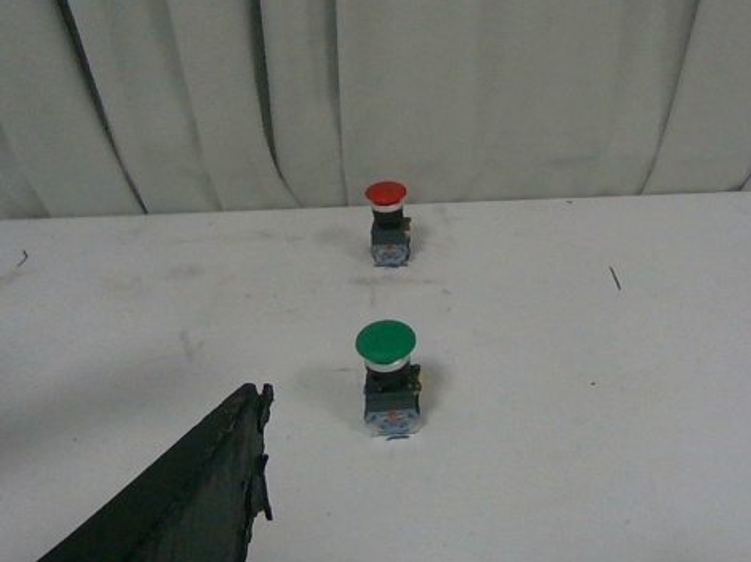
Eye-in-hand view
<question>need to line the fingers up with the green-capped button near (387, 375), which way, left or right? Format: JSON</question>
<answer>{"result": "left"}</answer>
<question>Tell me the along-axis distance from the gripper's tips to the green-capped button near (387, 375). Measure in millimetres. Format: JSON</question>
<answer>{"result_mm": 227}</answer>
